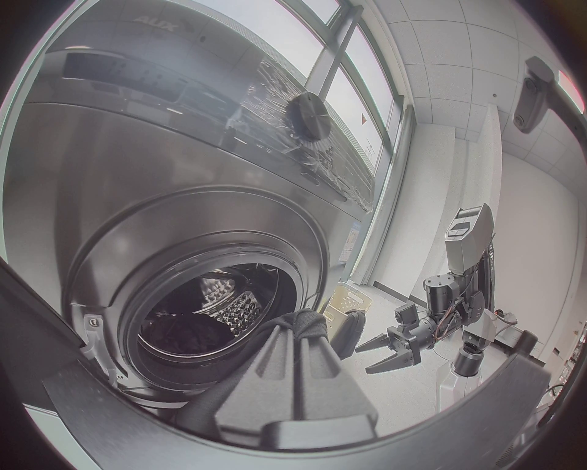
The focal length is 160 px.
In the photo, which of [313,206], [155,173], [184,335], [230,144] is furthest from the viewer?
[184,335]

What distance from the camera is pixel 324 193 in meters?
0.233

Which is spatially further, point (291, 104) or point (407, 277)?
point (407, 277)

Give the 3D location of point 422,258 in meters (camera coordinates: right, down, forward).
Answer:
(1.778, 0.321, 1.797)

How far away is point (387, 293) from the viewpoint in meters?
2.064

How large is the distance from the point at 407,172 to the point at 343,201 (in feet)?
7.970

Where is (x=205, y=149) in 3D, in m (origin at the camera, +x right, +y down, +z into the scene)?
(-0.069, -0.067, 0.106)

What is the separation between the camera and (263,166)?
14.9cm

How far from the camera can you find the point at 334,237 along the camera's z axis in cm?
30.7

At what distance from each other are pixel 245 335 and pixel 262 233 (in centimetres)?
31.6

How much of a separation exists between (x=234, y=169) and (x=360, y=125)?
1.743m

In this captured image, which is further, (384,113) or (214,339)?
(384,113)

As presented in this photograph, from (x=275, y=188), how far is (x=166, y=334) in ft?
1.519

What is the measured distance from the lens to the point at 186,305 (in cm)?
43.8

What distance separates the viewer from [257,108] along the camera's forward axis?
0.113m

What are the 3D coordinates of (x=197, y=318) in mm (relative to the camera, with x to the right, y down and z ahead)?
(-282, 248, 395)

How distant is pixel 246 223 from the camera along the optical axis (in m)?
0.175

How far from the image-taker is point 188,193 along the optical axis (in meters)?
0.116

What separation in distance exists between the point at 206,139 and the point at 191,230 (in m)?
0.082

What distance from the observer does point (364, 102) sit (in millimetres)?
1226

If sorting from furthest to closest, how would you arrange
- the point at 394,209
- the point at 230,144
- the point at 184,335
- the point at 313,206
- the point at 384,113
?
the point at 394,209 > the point at 384,113 > the point at 184,335 > the point at 313,206 > the point at 230,144

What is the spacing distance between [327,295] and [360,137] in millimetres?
1634

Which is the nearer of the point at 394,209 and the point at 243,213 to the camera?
the point at 243,213
